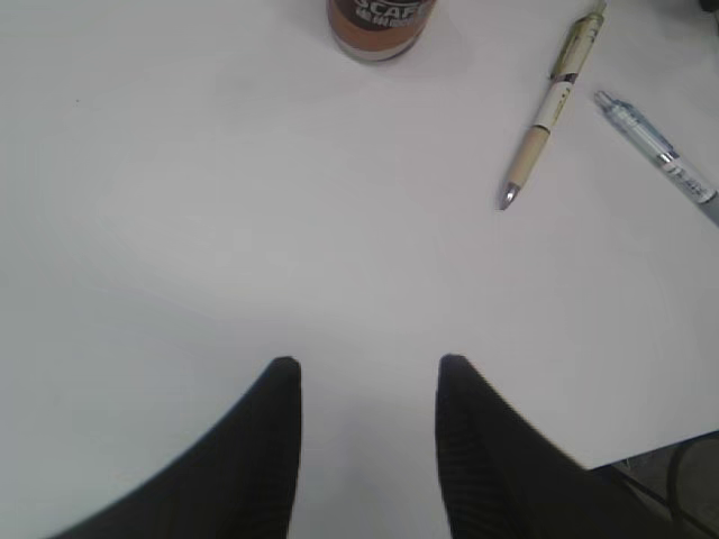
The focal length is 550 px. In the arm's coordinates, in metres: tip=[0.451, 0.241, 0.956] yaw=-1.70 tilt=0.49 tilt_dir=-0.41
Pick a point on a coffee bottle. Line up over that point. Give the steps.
Coffee bottle: at (373, 30)
Spot straight below the gripper: (316, 339)
Offset right in the picture ≈ 0.026 m
Offset up in the picture ≈ 0.161 m
Picture right, in the arm's axes = (cos(yaw), sin(yaw)) = (cos(-1.70), sin(-1.70)) = (-0.129, -0.992)
Picture up, in the arm's axes = (-sin(yaw), cos(yaw)) = (0.992, -0.129)
Move = offset right × picture right + offset up × picture up = 0.026 × (-0.129, -0.992) + 0.161 × (0.992, -0.129) = (0.156, -0.047) m
Target = tip + move = (0.451, 0.241) + (0.156, -0.047) = (0.607, 0.194) m
Length of the move = √(0.156² + (-0.047)²) = 0.163 m
Lined up to begin with (within 0.02 m)? 0.163 ≥ 0.02, so no
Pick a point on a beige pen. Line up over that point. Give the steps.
Beige pen: at (585, 30)
Spot straight below the gripper: (316, 339)
Offset right in the picture ≈ 0.161 m
Offset up in the picture ≈ 0.186 m
Picture right, in the arm's axes = (cos(yaw), sin(yaw)) = (cos(-1.70), sin(-1.70)) = (-0.129, -0.992)
Picture up, in the arm's axes = (-sin(yaw), cos(yaw)) = (0.992, -0.129)
Move = offset right × picture right + offset up × picture up = 0.161 × (-0.129, -0.992) + 0.186 × (0.992, -0.129) = (0.164, -0.184) m
Target = tip + move = (0.451, 0.241) + (0.164, -0.184) = (0.615, 0.057) m
Length of the move = √(0.164² + (-0.184)²) = 0.246 m
Lined up to begin with (within 0.02 m)? 0.246 ≥ 0.02, so no
